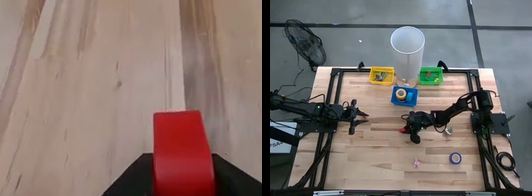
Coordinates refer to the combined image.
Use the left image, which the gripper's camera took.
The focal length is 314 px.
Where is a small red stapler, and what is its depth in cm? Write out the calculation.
Location: (184, 165)
Endpoints: (154, 171), (213, 169)
Size in the image = sqrt((213 - 154)^2 + (171 - 169)^2) = 59 px
Physical size: about 1.7 cm
Distance = focal length * physical size / size in the image = 314 * 1.7 / 59 = 9.0 cm
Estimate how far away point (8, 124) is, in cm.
15.5
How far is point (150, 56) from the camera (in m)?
0.153
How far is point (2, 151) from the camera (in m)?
0.146
